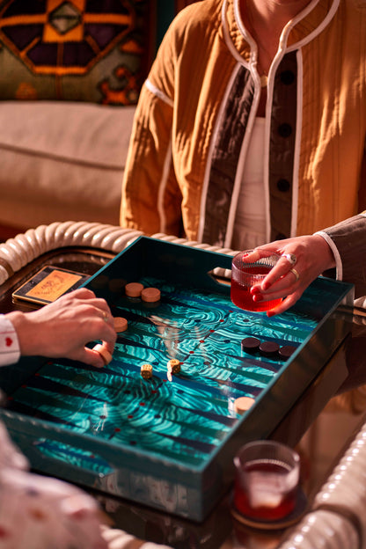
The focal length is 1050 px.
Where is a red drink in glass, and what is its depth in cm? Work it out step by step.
Position in the image: (266, 480)
Endpoints: (262, 520), (269, 441)
Size in pixels = sqrt((269 - 262)**2 + (520 - 441)**2) = 79 px
Physical size ~ 9.0 cm
Depth = focal length * physical size / size in pixels = 1050 * 9.0 / 79 = 119.6 cm
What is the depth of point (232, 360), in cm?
139.8
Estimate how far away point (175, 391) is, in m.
1.340
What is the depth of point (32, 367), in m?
1.369
